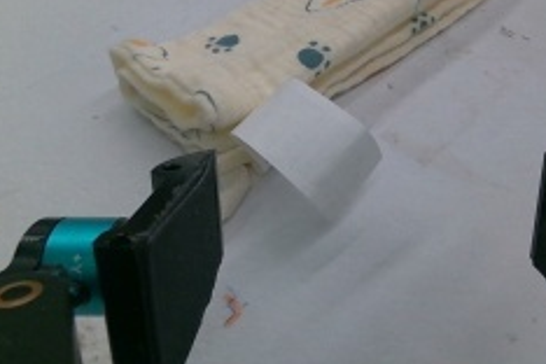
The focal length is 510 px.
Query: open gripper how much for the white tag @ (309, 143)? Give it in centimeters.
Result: 2.9
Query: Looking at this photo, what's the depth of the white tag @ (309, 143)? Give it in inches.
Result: 6.4
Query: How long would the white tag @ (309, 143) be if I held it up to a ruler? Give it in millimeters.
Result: 42
